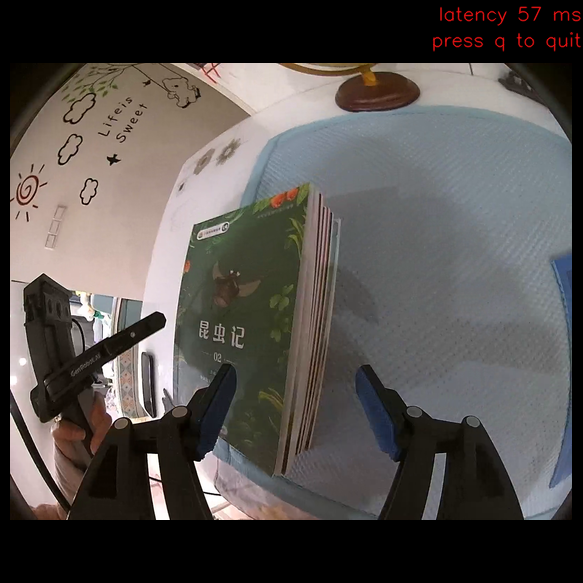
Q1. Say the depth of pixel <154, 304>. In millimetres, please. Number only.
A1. 457

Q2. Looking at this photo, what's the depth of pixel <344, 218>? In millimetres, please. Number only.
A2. 194

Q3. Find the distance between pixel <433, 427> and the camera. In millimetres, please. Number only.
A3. 59

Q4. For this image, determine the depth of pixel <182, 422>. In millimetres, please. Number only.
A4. 64

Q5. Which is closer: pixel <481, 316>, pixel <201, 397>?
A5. pixel <201, 397>

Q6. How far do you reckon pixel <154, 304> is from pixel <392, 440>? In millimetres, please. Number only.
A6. 558

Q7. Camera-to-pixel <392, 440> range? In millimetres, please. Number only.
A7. 60

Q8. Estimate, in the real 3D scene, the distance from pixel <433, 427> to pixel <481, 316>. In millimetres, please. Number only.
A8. 114

